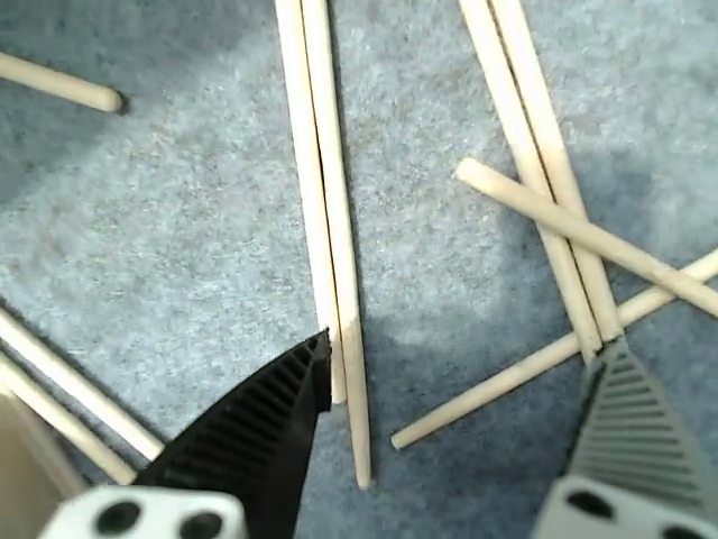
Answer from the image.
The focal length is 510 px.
The distance between the camera and the spot at (448, 23) comes out to 0.115 m.
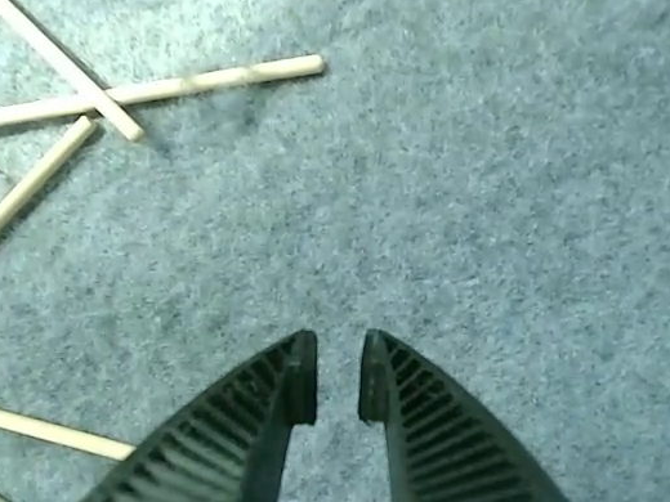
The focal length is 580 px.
The distance between the camera and the spot at (339, 497) comes out to 0.190 m.
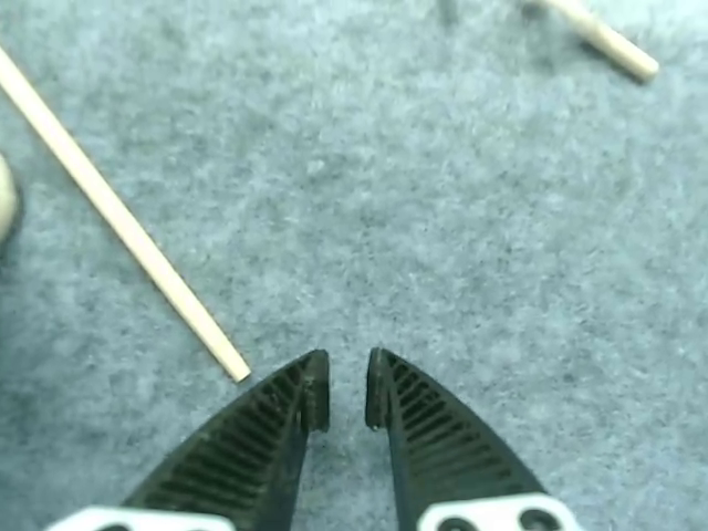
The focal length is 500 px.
The distance between the camera and the spot at (618, 311) comes out to 0.140 m.
